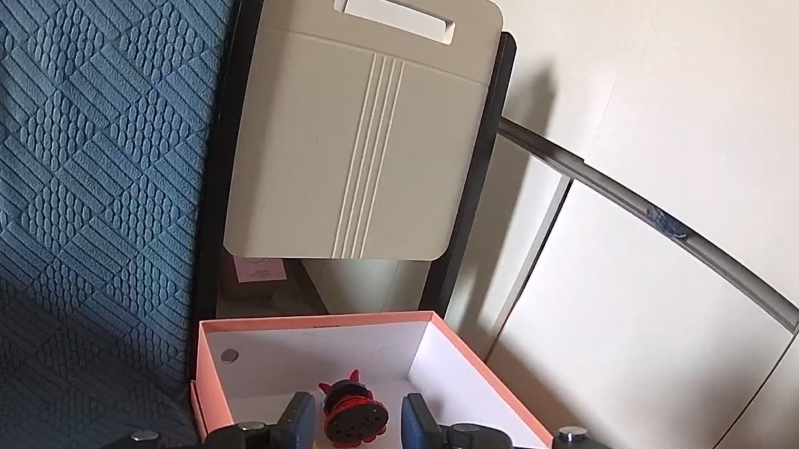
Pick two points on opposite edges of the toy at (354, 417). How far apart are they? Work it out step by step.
Physical span ≈ 7.6 cm
Edges: (339, 380), (364, 442)
Apparent span = √((364 - 339)² + (442 - 380)²) = 67 px
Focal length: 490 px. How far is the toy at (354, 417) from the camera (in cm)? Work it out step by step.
Distance from the camera = focal length · physical span / apparent span = 490 · 7.6 / 67 = 55.6 cm
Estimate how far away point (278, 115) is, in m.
0.450
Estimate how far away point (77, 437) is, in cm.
43.7
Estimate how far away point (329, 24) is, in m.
0.427
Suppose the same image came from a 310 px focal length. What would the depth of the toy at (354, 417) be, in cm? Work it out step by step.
Distance from the camera = focal length · physical span / apparent span = 310 · 7.6 / 67 = 35.2 cm
